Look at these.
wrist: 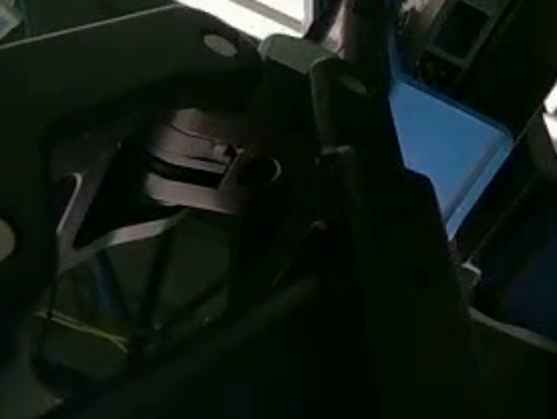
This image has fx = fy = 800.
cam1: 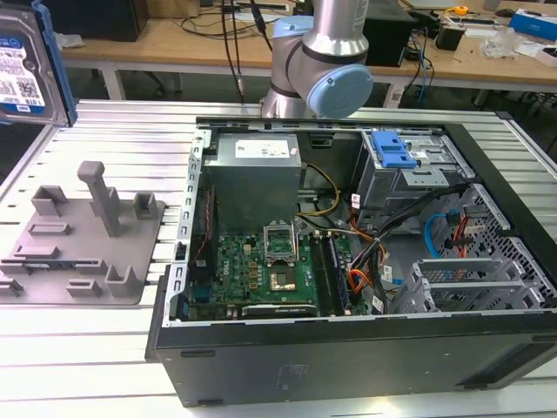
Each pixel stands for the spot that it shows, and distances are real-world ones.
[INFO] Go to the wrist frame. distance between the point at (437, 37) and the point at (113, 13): 1309 mm
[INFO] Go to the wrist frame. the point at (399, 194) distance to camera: 92 mm
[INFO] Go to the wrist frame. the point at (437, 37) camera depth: 117 mm
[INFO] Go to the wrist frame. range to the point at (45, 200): 76 mm
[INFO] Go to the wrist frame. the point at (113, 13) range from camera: 1355 mm
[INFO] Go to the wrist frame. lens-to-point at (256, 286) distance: 99 mm
